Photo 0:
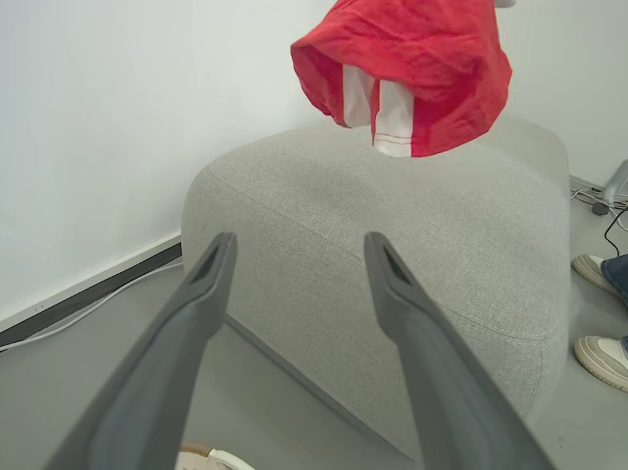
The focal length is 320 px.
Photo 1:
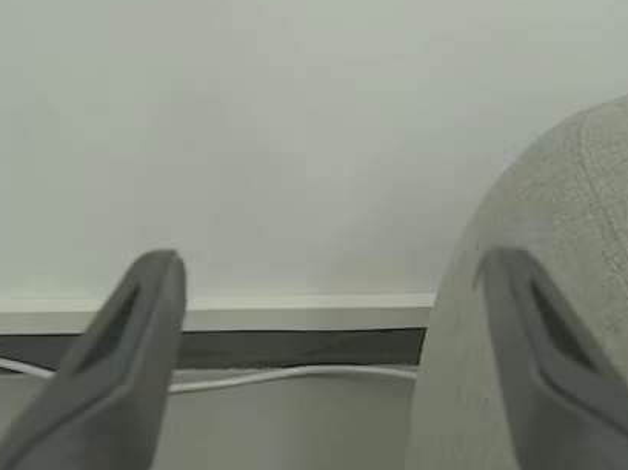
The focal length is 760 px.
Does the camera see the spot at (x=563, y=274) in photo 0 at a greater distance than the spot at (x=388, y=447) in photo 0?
No.

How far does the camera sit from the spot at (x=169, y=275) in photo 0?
62.6cm.

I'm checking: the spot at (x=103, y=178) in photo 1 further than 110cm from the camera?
No.

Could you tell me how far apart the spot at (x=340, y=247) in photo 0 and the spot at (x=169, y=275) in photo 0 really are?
42.4cm.

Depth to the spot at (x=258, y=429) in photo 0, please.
44.8cm.

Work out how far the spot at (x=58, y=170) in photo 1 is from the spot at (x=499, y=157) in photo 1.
26.3cm.

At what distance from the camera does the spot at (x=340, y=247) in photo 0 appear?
35.8cm.

